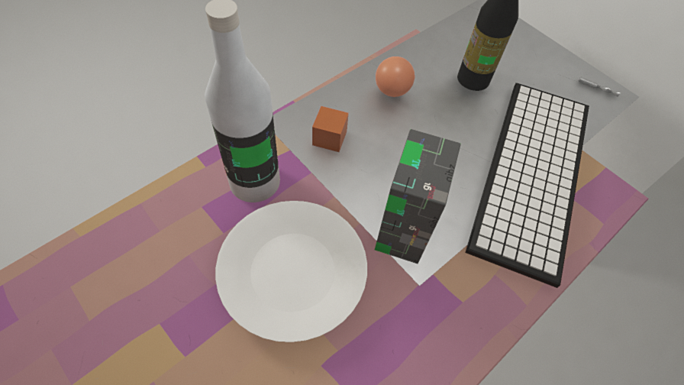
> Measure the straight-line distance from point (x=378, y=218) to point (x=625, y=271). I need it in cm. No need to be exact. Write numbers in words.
one hundred fifteen centimetres
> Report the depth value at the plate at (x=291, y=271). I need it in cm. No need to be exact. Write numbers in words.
sixty-two centimetres
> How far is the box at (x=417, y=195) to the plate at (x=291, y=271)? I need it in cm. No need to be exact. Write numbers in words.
twenty-one centimetres
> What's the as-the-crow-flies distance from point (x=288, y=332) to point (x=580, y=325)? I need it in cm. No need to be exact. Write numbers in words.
one hundred eleven centimetres
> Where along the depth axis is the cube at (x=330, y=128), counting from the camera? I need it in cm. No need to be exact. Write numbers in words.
seventy centimetres
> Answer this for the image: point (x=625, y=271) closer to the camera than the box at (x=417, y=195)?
no
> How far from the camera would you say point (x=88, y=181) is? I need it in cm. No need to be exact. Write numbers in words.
one hundred fifty-one centimetres
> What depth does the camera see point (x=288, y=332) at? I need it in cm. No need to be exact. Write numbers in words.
fifty-six centimetres
